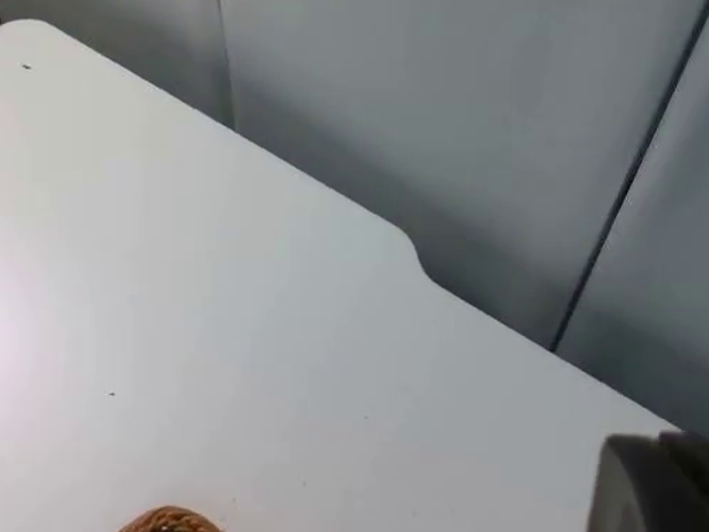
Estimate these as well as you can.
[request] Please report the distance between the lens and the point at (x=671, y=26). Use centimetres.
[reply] Estimated at 49.3 cm.
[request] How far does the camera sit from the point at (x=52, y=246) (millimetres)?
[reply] The depth is 733 mm.
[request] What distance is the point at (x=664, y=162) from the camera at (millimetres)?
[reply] Roughly 563 mm.
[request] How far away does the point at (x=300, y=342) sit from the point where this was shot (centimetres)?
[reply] The depth is 69.0 cm.
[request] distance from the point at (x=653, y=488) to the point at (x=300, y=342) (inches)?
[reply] Around 23.4 in, point to point.
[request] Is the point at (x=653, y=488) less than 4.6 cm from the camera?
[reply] no
